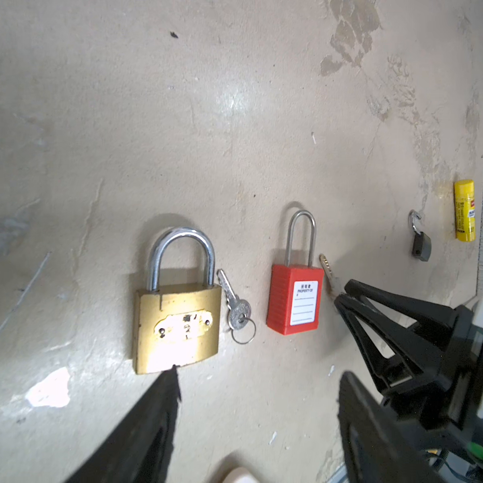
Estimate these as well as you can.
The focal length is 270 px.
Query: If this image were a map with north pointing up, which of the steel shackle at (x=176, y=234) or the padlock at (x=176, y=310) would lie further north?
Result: the steel shackle
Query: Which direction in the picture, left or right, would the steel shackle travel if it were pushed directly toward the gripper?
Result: right
